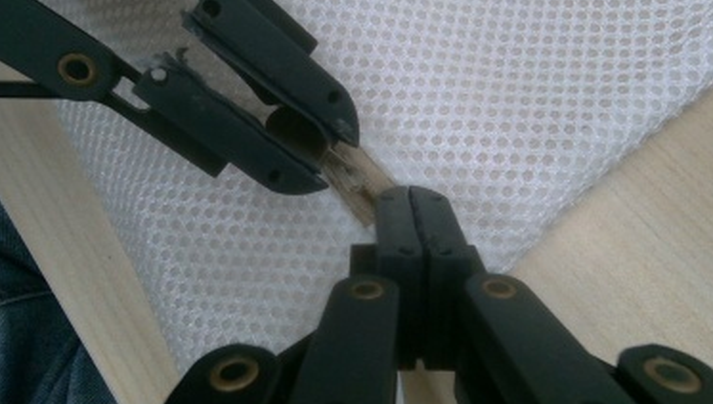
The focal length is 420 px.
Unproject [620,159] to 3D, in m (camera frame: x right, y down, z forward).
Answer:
(0.068, -0.011, 0.104)

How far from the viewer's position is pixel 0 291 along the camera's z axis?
7.95 inches

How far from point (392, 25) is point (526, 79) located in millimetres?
41

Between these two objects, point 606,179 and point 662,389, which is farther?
point 606,179

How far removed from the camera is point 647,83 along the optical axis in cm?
10.5

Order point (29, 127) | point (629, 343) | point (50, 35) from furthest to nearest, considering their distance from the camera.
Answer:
point (29, 127) > point (629, 343) > point (50, 35)

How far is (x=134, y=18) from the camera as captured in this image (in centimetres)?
12.8

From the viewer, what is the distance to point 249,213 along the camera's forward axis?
113 millimetres

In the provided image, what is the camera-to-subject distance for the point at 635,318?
3.96 inches

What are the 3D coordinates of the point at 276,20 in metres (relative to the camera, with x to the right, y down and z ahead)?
(-0.017, -0.039, 0.090)

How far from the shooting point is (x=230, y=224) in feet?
0.371

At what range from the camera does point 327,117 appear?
90 mm

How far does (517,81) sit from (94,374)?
0.691ft

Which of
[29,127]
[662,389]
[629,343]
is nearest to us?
[662,389]

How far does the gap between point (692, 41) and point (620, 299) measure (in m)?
0.070

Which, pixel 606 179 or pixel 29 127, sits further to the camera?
pixel 29 127

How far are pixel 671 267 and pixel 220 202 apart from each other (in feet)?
0.386

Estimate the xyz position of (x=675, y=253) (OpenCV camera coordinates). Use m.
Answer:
(0.080, 0.013, 0.101)

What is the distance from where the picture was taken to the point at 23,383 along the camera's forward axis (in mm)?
192

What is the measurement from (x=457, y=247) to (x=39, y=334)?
224 mm

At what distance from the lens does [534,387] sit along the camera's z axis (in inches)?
1.70

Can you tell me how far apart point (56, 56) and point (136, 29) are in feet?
0.218

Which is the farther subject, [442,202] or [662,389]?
[442,202]
